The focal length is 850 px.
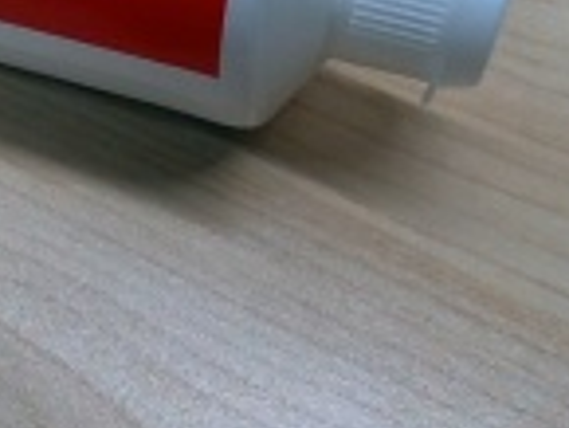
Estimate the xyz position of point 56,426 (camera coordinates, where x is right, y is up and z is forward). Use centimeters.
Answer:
(-2.7, -2.5, 9.7)

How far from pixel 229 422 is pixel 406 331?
25 mm

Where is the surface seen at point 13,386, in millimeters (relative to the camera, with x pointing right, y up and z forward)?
(-33, -21, 99)

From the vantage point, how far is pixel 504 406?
0.338 ft

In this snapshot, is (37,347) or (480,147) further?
(480,147)

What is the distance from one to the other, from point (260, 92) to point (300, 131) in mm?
23

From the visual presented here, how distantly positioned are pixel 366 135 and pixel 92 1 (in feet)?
0.144

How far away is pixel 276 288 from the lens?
0.108 meters

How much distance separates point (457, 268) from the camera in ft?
0.367

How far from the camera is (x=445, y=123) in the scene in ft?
0.404

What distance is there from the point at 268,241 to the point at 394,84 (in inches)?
1.24

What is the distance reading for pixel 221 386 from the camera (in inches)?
3.98

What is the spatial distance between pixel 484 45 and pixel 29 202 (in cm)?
6.0

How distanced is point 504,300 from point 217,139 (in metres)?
0.043

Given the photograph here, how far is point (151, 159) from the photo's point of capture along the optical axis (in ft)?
0.381

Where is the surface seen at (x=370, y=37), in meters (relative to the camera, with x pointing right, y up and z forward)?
(0.010, 0.020, 0.101)

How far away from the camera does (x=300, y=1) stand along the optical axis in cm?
9.6

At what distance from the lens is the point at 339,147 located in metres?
0.120

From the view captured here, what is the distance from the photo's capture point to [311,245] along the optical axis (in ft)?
0.366
